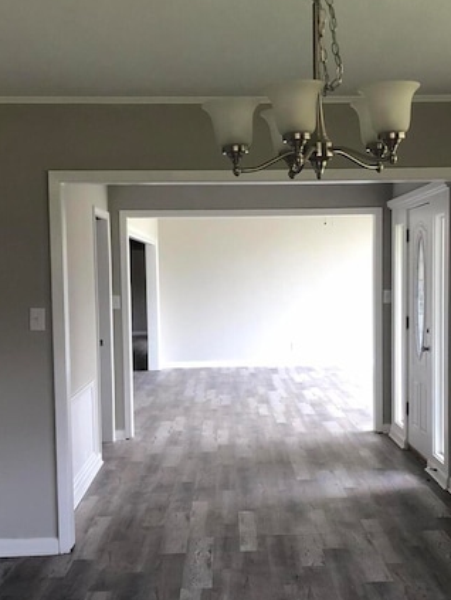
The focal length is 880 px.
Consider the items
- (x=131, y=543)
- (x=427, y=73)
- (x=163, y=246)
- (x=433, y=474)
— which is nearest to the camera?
(x=427, y=73)

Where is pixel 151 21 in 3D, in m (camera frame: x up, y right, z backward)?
(1.00, -0.27, -3.31)

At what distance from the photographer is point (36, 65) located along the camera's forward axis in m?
4.01

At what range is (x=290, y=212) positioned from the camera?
770 centimetres

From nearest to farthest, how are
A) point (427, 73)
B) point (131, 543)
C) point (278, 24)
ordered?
1. point (278, 24)
2. point (427, 73)
3. point (131, 543)

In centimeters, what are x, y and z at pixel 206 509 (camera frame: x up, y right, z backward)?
(-135, -12, -560)

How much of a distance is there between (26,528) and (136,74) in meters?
2.45

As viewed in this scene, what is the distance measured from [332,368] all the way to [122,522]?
781 cm

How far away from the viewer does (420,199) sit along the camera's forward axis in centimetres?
653

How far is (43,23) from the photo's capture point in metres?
3.33

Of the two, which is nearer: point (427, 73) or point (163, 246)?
point (427, 73)

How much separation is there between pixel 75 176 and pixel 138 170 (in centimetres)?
33

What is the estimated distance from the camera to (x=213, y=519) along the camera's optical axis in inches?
211

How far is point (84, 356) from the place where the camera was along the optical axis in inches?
259

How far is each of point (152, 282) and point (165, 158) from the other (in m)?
8.55

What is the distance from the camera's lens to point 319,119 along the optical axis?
2381mm

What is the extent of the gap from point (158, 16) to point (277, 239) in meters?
10.3

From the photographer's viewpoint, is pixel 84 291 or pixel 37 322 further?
pixel 84 291

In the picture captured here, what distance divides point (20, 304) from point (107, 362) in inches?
116

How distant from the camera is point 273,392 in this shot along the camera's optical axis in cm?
1071

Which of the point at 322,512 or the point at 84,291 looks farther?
the point at 84,291

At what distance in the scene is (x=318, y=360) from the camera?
13414 millimetres

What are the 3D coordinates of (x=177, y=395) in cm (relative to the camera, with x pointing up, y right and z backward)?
(-117, -58, -1074)
